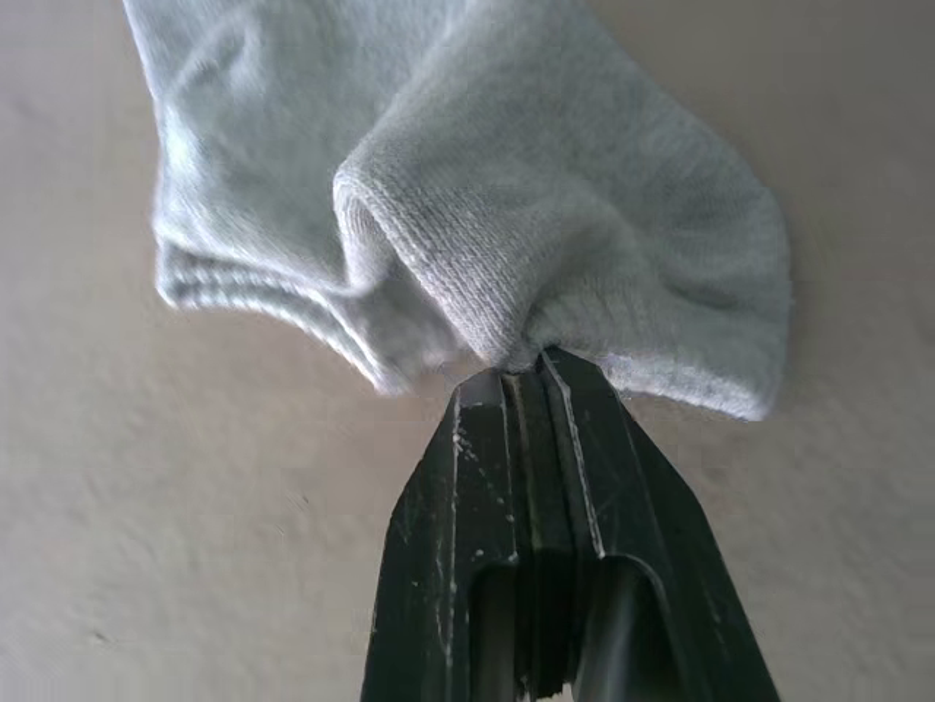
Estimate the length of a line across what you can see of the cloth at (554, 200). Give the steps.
Actual size ≈ 13.8 cm
Endpoints: (159, 172), (781, 217)
Size in pixels = √((781 − 159)² + (217 − 172)²) = 624 px
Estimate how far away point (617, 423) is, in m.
0.07
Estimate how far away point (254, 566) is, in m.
0.11
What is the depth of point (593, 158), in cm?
12.2
